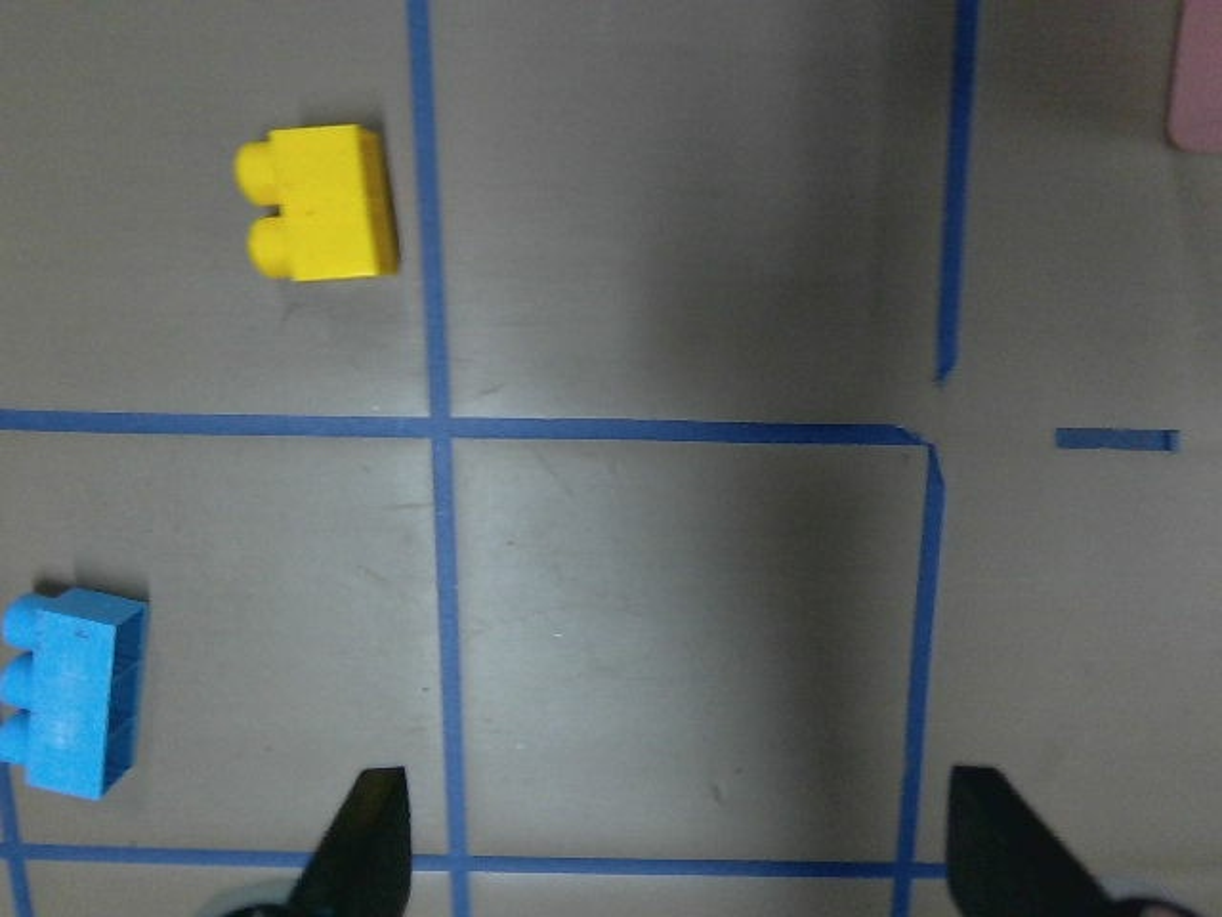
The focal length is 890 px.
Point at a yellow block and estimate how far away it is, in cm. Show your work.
Location: (321, 201)
Endpoints: (305, 127), (325, 280)
Apparent span = sqrt((325 - 305)**2 + (280 - 127)**2) = 154 px
Physical span ~ 6.2 cm
Depth = focal length * physical span / apparent span = 890 * 6.2 / 154 = 35.8 cm
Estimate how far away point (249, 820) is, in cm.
46.9
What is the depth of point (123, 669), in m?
0.436
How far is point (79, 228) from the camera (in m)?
0.405
